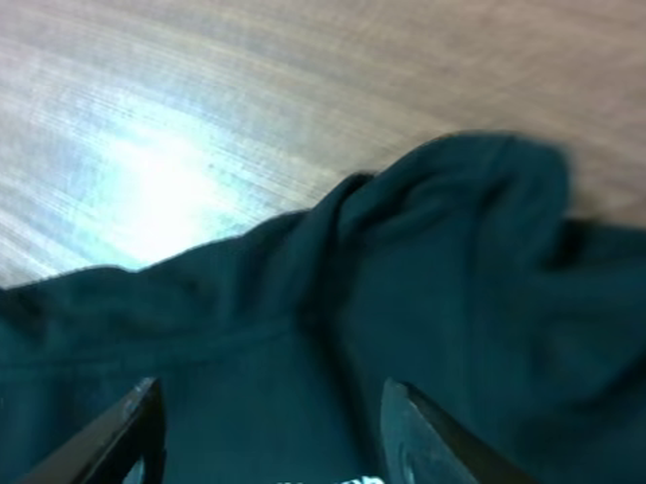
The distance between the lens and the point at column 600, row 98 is 19 cm.
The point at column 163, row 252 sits 21 cm from the camera.
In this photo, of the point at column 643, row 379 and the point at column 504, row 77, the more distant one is the point at column 504, row 77.
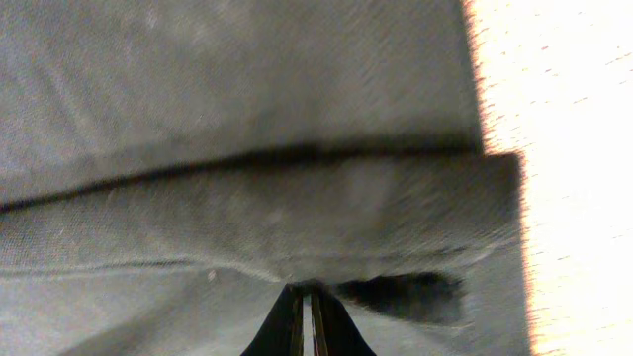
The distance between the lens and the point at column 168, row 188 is 10 cm.
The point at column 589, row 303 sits 9 cm from the camera.
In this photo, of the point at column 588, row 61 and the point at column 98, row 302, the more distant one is the point at column 98, row 302.
